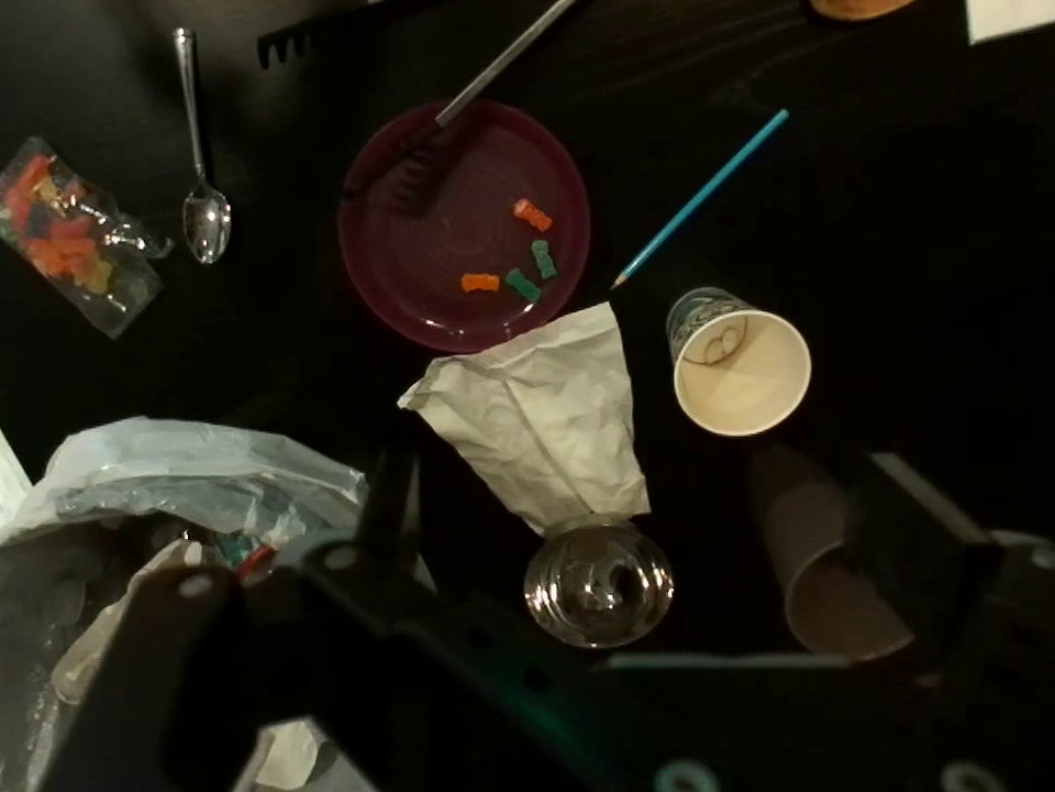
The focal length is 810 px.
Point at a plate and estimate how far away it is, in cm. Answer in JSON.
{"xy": [445, 237], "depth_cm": 61.5}
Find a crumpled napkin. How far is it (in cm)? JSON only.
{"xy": [541, 419], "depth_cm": 66.0}
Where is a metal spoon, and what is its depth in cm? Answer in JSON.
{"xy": [207, 220], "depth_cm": 60.5}
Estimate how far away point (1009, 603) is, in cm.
9.9
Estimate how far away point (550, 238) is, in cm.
61.2
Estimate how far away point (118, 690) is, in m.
0.088
